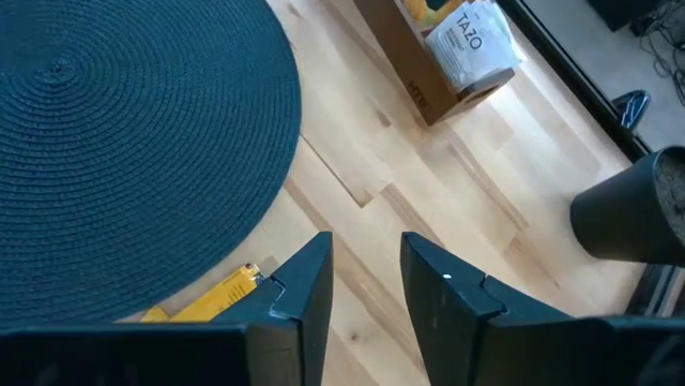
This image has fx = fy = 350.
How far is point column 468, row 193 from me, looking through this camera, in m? Looks like 0.359 m.
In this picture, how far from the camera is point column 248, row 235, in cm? Around 27.4 cm.
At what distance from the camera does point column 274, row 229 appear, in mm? Roughly 282 mm from the viewpoint.
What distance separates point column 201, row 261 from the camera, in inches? Maybe 10.1 in.
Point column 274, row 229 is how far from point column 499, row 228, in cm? About 23.1 cm.
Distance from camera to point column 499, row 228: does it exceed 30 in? no
